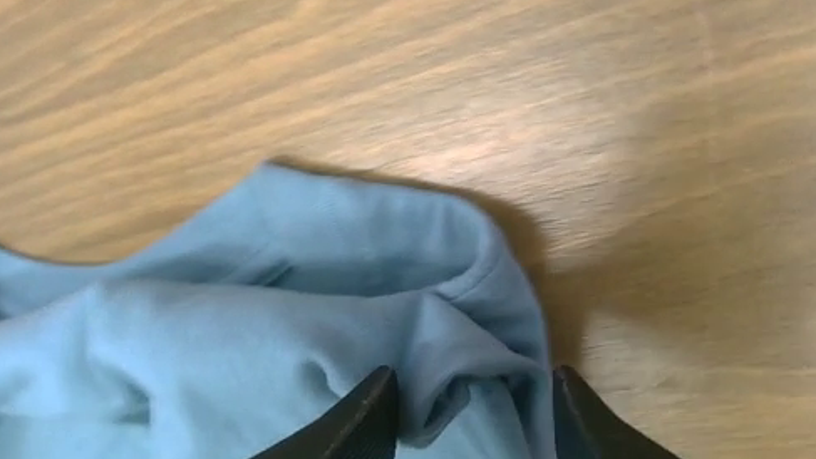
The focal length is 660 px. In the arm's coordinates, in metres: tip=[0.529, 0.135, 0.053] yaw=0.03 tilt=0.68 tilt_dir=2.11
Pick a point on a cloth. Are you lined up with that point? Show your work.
Cloth: pixel (119, 382)
Where the gripper would land if lowered straight down: (472, 380)
Error right in the image ≈ -0.106 m
Error up in the image ≈ -0.014 m
Image right, in the arm's axes = (cos(yaw), sin(yaw)) = (cos(0.03), sin(0.03)) = (1.000, 0.030)
Image up, in the arm's axes = (-sin(yaw), cos(yaw)) = (-0.030, 1.000)
Move = error right * image right + error up * image up = -0.106 * (1.000, 0.030) + (-0.014) * (-0.030, 1.000) = (-0.106, -0.017) m
Target = tip + move = (0.529, 0.135) + (-0.106, -0.017) = (0.423, 0.118) m
Distance to move = sqrt((-0.106)^2 + (-0.017)^2) = 0.107 m
Lined up (within 0.02 m)? 0.107 >= 0.02, so no
